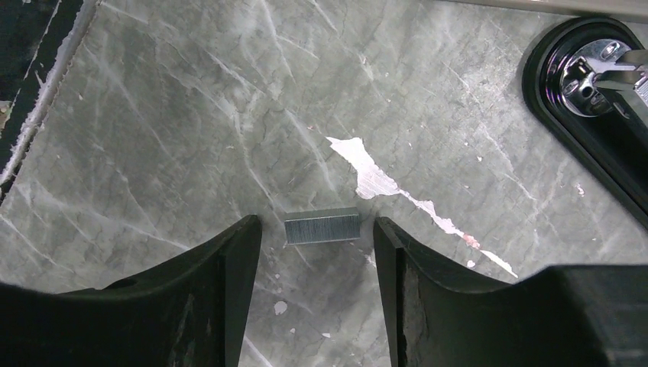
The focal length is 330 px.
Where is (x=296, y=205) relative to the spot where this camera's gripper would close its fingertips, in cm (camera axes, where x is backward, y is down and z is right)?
(-0.2, -0.8, -0.9)

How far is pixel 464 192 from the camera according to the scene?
5.88 inches

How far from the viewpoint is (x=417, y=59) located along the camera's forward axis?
0.436 ft

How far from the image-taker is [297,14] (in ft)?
0.420

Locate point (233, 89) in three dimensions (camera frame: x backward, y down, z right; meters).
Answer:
(-0.136, -0.038, -0.040)

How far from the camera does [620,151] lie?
0.440ft

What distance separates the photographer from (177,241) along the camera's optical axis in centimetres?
15.6

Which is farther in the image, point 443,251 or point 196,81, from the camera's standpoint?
point 443,251

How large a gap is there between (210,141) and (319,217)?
58mm

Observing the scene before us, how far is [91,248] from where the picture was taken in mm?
157

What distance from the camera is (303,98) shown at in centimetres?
13.7

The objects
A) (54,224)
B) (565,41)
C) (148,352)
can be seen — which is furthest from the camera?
(54,224)

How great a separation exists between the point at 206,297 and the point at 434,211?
0.105 m

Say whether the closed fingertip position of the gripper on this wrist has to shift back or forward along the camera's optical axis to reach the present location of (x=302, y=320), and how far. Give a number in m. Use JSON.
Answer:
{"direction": "forward", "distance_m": 0.020}

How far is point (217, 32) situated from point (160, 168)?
63 mm

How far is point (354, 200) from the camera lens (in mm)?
150

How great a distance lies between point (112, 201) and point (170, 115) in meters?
0.050

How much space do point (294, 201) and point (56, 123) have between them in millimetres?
106

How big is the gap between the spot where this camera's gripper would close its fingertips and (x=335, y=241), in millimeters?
12

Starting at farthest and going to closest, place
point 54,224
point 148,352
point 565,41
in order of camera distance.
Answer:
point 54,224
point 565,41
point 148,352

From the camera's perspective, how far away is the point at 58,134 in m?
0.141

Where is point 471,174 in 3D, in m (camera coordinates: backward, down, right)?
(-0.147, -0.003, 0.063)

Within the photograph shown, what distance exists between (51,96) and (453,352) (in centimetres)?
17.1

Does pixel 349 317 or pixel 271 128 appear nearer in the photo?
pixel 271 128

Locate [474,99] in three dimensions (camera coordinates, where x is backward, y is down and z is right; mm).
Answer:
(-137, -34, 60)

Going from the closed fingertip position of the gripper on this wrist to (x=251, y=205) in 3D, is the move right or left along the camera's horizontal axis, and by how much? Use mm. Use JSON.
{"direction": "left", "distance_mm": 30}

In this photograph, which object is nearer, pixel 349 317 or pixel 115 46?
pixel 115 46
